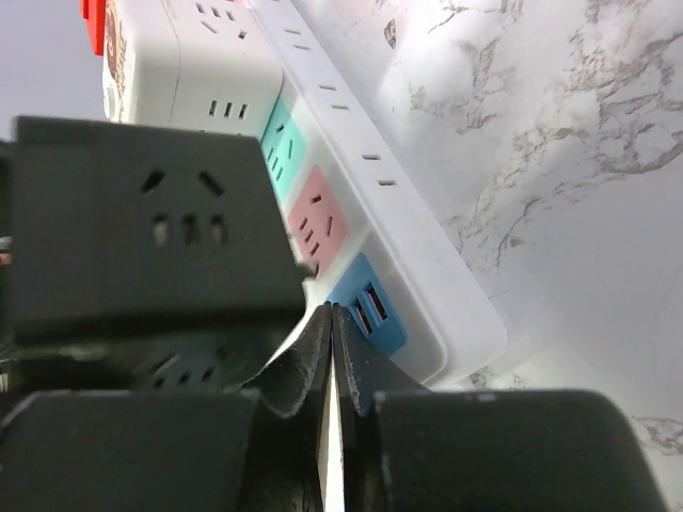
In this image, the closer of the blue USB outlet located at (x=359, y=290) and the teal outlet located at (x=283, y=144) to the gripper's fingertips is the blue USB outlet.
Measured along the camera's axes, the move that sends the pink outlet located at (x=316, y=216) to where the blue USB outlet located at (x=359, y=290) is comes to 0.6 in to the right, 1.1 in down and 0.7 in back.
